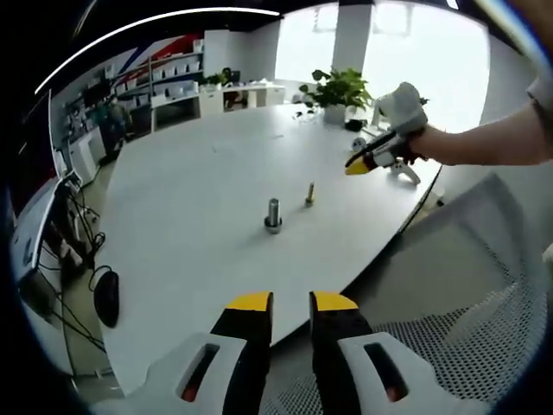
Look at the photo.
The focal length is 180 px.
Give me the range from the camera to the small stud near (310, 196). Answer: Maybe 40.4 centimeters.
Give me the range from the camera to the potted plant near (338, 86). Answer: Maybe 80.4 centimeters.
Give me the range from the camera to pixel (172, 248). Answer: Maybe 29.7 centimeters.
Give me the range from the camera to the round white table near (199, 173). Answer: Maybe 48.5 centimeters.
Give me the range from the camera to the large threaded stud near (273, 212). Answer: Maybe 31.9 centimeters.
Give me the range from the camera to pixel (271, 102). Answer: Maybe 291.2 centimeters.
